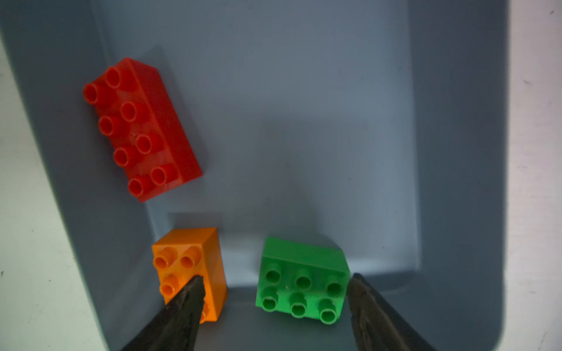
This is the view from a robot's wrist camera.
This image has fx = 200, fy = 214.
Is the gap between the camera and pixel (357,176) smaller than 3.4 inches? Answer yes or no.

No

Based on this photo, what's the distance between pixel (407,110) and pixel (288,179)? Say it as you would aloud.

Three inches

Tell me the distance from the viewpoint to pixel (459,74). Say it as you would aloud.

Three inches

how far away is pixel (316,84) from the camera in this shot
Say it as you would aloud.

Four inches

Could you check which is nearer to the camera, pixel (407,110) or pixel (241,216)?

Pixel (407,110)

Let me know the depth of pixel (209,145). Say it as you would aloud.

Five inches

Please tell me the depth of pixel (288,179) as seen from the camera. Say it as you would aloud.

Five inches

